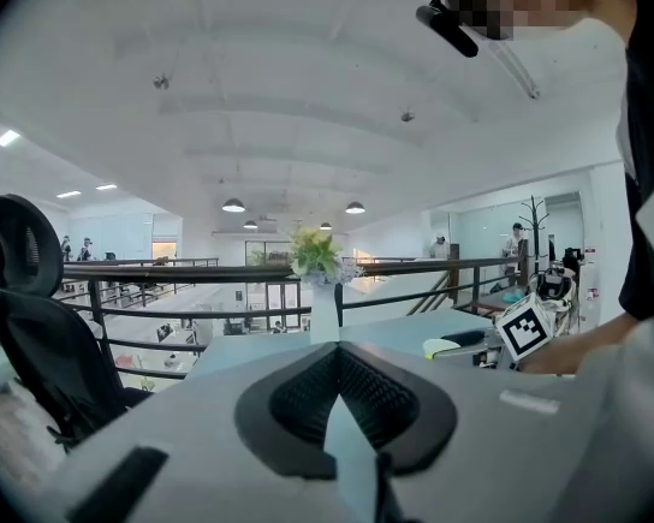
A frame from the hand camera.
Estimate the distance that separates the yellow cup at x=440, y=345 and point x=471, y=326. (in cm) Return JSON.
Answer: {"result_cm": 57}
The yellow cup at x=440, y=345 is how far from the camera (cm)? Return JSON.
Answer: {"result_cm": 30}
How distant is point x=405, y=278 from point x=289, y=215 (cm)? Return JSON.
Answer: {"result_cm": 477}
Point x=309, y=269 — depth (cm)? Return JSON.
Answer: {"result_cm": 50}
Would you say point x=375, y=236 is behind point x=471, y=326, depth-wise, from the camera's view? Return JSON.
Answer: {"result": true}
At what distance from the camera does point x=323, y=173 appear (cm)? Return JSON.
Answer: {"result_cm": 479}
